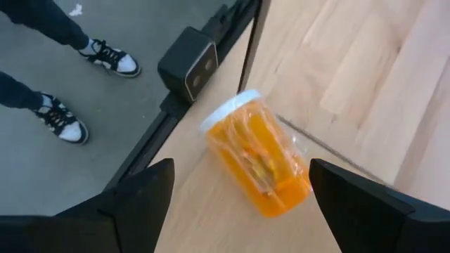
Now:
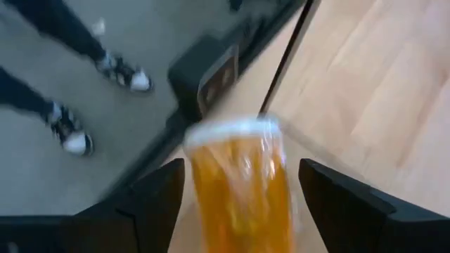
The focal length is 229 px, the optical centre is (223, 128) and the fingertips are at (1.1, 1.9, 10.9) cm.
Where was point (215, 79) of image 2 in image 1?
[198, 67]
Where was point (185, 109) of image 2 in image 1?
[178, 97]
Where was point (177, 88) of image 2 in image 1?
[167, 81]
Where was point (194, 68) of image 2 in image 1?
[180, 62]
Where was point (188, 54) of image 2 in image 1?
[173, 48]
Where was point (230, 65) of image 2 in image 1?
[210, 54]
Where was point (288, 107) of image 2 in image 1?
[265, 86]
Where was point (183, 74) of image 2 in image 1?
[170, 68]
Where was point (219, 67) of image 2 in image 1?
[201, 56]
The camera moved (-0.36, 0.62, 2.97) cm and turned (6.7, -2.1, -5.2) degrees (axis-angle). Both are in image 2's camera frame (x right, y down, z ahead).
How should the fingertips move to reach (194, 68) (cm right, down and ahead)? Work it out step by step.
In image 1: (180, 62)
Lens distortion: small
Corrected for the turn = (180, 62) rotated by (-6.7, 2.1, 5.2) degrees = (194, 87)
Shift in y = 87 - 68 = 19 px
Pixels from centre = 87 - 128 = -41 px
Depth = (focal length * move down - pixels from centre * move ahead) / shift = (229 * 0.62 - (-41) * 2.97) / 19 = (141.98 - (-121.77)) / 19 = 263.75 / 19 = 13.9 cm
Right of the camera = (x - centre x) * depth / focal length = (194 - 223) * 13.9 / 229 = -1.8 cm
Down from the camera = (y - centre y) * depth / focal length = (68 - 128) * 13.9 / 229 = -3.6 cm
Offset = (right, down, depth) - fingertips = (-1.8, -3.6, 13.9) - (1.1, 1.9, 10.9) = (-2.9, -5.5, 3.0) cm
If I closed now, would that point be between the fingertips? no
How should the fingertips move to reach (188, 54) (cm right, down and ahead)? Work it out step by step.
In image 1: (173, 48)
Lens distortion: small
Corrected for the turn = (173, 48) rotated by (-6.7, 2.1, 5.2) degrees = (189, 74)
Shift in y = 74 - 54 = 20 px
Pixels from centre = 74 - 128 = -54 px
Depth = (focal length * move down - pixels from centre * move ahead) / shift = (229 * 0.62 - (-54) * 2.97) / 20 = (141.98 - (-160.38)) / 20 = 302.36 / 20 = 15.1 cm
Right of the camera = (x - centre x) * depth / focal length = (188 - 223) * 15.1 / 229 = -2.3 cm
Down from the camera = (y - centre y) * depth / focal length = (54 - 128) * 15.1 / 229 = -4.9 cm
Offset = (right, down, depth) - fingertips = (-2.3, -4.9, 15.1) - (1.1, 1.9, 10.9) = (-3.4, -6.8, 4.2) cm
If I closed now, would that point be between the fingertips? no
